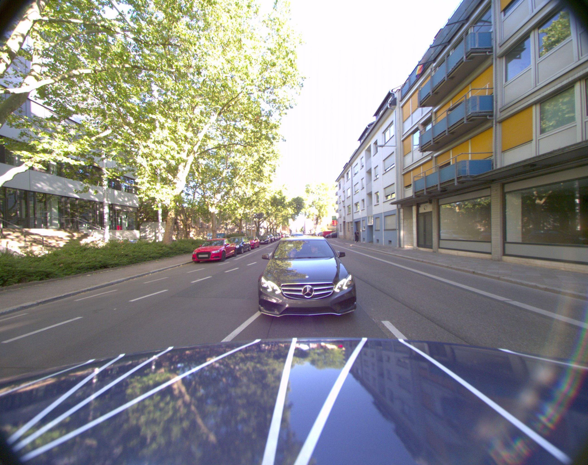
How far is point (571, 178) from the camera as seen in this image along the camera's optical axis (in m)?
6.60

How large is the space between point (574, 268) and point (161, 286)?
44.8 ft

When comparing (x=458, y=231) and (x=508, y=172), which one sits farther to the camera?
(x=458, y=231)

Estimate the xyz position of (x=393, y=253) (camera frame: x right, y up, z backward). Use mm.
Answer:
(6957, -1350, -14693)

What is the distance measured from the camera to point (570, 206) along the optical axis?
12667 mm

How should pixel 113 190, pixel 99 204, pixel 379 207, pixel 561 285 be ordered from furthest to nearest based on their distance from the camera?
pixel 99 204, pixel 113 190, pixel 379 207, pixel 561 285

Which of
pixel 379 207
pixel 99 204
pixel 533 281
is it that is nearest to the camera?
pixel 533 281

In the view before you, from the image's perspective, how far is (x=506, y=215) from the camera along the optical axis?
872cm

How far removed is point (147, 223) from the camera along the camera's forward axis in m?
36.9

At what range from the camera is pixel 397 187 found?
56.4 feet

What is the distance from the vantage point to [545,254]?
733 cm

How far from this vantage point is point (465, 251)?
10856 mm

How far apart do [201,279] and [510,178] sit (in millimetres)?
13085

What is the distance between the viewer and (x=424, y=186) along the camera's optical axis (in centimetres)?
1188

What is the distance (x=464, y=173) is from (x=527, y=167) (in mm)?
2239

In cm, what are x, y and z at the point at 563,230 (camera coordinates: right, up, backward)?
(1652, 26, -1271)

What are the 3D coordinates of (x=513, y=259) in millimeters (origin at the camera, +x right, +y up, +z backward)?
(8928, -994, -8463)

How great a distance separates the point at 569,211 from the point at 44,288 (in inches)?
1029

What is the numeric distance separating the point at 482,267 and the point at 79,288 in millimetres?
15026

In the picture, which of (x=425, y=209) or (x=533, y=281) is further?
(x=425, y=209)

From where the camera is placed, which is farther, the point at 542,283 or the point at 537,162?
the point at 537,162

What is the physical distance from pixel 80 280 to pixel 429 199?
18.6 meters

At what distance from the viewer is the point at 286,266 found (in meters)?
4.59
